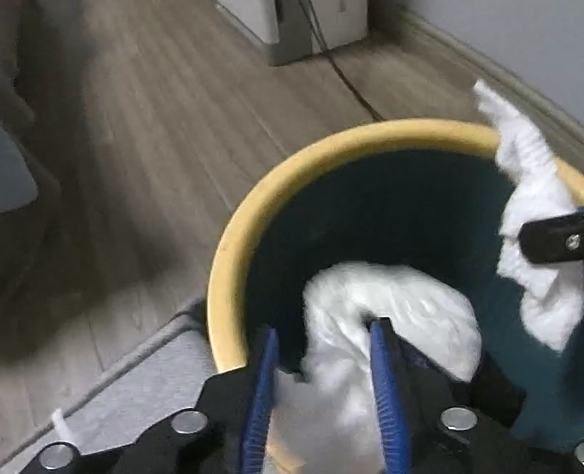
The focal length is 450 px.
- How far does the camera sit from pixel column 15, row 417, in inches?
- 17.9 in
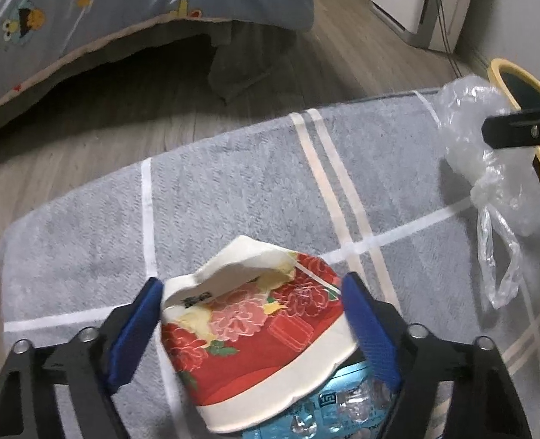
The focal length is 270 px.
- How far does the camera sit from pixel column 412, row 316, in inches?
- 5.1 in
